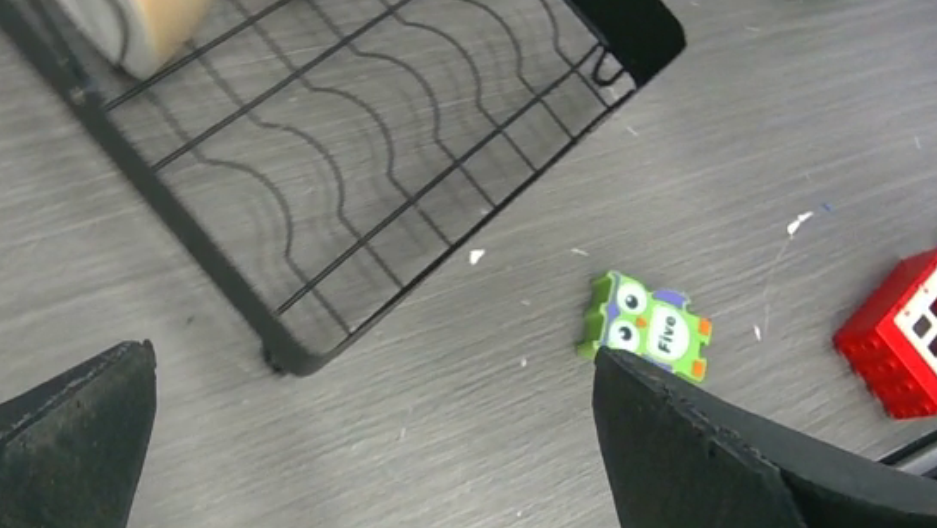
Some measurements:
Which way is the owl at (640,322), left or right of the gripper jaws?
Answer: Right.
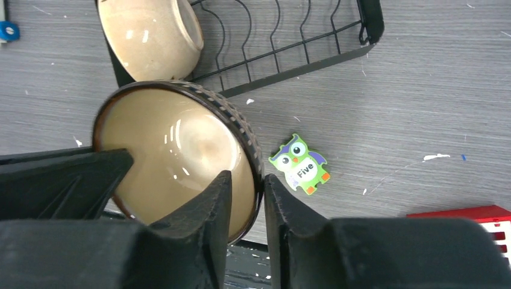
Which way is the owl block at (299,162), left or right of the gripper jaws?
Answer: Right.
